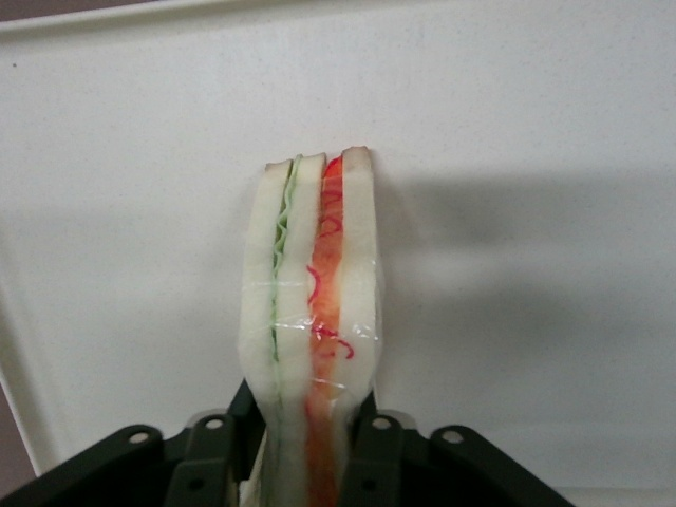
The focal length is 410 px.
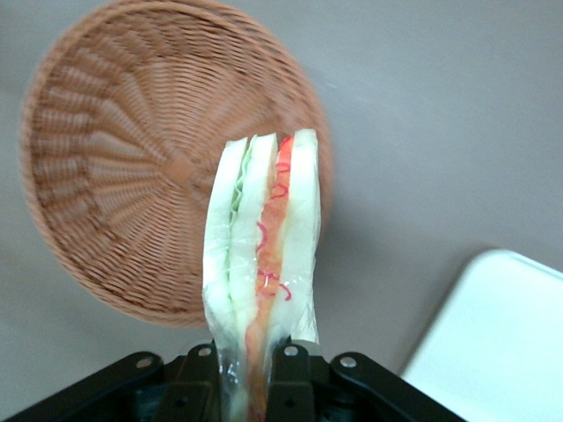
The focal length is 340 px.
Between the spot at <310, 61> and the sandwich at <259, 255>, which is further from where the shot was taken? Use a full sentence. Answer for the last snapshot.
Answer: Of the sandwich at <259, 255> and the spot at <310, 61>, the camera is farther from the spot at <310, 61>.
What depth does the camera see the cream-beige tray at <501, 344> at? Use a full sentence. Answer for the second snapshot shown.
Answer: By my estimate, the cream-beige tray at <501, 344> is 340 mm from the camera.
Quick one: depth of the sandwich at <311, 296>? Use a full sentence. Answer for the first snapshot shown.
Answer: In camera coordinates, the sandwich at <311, 296> has a depth of 131 mm.
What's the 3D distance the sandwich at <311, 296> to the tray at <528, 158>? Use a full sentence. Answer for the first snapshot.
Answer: Going straight from the sandwich at <311, 296> to the tray at <528, 158> covers 111 mm.
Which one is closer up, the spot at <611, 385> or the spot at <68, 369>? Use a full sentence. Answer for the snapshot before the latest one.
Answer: Of the spot at <611, 385> and the spot at <68, 369>, the lower depth value goes to the spot at <611, 385>.
